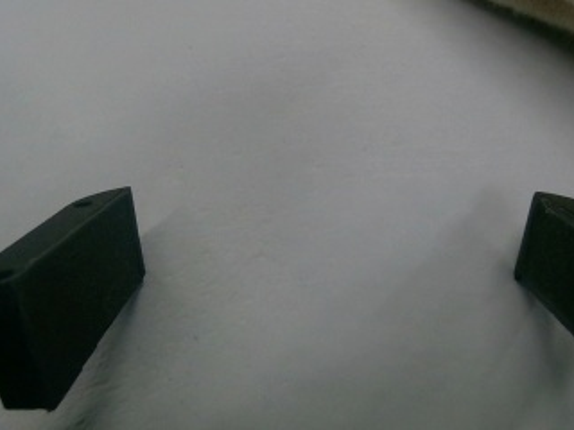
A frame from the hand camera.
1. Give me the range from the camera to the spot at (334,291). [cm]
9.5 cm
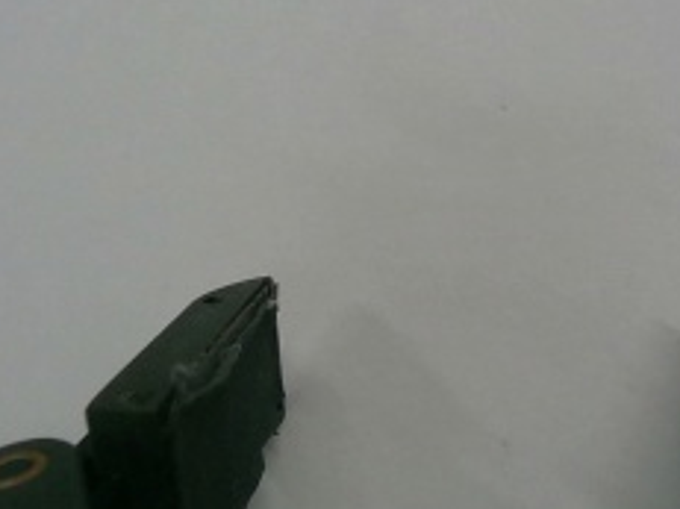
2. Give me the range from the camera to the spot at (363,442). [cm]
10.1 cm
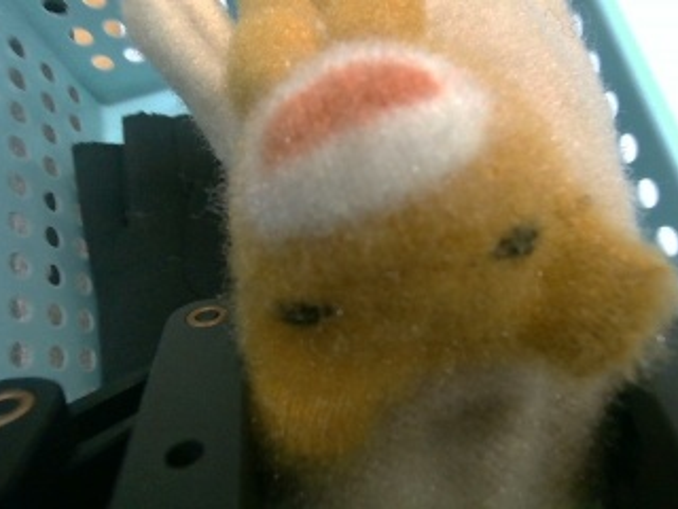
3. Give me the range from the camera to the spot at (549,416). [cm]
6.3 cm
